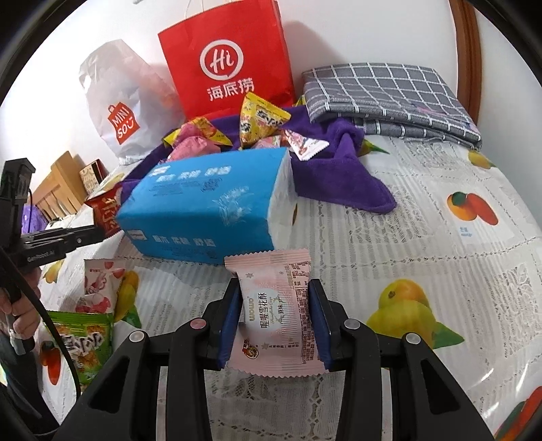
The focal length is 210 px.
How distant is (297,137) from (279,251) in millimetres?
191

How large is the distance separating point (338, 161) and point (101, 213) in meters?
0.257

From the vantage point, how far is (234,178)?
0.141 m

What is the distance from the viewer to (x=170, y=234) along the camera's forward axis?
0.151 m

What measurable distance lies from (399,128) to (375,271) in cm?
25.1

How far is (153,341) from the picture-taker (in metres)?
0.064

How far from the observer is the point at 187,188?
146mm

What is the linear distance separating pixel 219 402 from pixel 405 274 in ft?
0.504

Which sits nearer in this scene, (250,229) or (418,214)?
(250,229)

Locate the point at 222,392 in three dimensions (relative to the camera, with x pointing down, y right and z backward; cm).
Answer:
(9.8, -3.2, -9.6)

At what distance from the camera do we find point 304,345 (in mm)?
92

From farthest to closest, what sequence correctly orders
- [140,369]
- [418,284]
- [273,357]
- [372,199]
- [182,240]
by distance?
1. [372,199]
2. [182,240]
3. [418,284]
4. [273,357]
5. [140,369]

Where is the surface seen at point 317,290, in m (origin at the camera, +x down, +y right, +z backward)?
(0.029, 0.021, -0.098)

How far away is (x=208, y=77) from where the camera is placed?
11.94 inches

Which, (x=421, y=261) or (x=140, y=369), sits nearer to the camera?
(x=140, y=369)

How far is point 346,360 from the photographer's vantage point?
0.198 ft

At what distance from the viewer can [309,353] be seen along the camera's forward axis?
91 mm
